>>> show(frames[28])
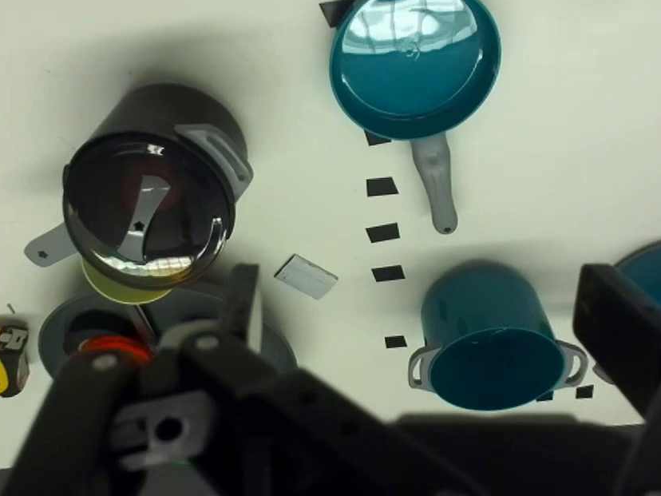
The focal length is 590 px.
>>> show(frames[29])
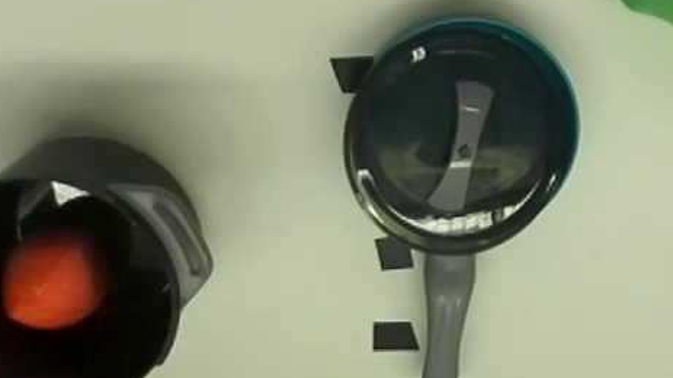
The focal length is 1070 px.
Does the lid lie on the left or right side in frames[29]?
Right.
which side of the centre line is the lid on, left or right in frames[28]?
Left.
